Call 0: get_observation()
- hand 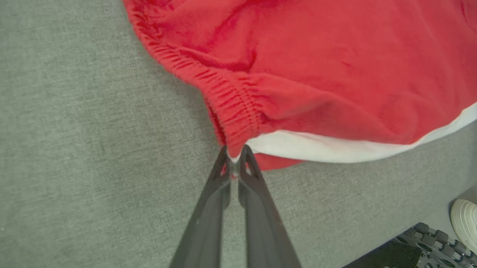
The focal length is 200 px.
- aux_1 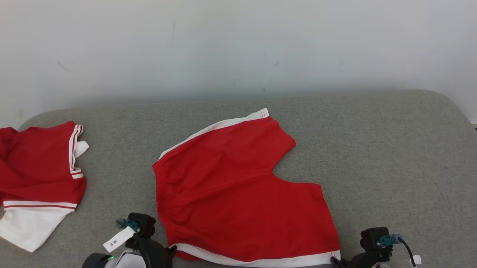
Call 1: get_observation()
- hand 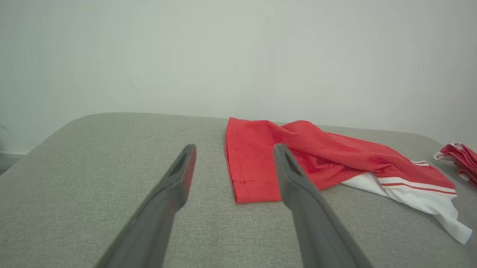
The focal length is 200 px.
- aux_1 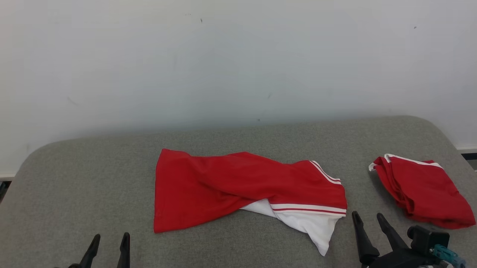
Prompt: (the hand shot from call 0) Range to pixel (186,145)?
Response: 10.9 centimetres.

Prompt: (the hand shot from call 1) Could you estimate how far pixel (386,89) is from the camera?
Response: 69.8 centimetres.

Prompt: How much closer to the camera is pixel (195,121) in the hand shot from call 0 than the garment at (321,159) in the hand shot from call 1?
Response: 20.2 centimetres.

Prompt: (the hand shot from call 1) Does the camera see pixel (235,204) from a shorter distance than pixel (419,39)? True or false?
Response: True.

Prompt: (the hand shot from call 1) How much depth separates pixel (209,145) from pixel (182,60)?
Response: 20.8 centimetres.

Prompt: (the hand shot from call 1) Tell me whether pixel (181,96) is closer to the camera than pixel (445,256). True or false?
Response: False.

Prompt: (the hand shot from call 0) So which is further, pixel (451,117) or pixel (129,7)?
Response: Pixel (451,117).

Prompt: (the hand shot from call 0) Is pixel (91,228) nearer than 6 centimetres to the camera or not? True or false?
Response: False.

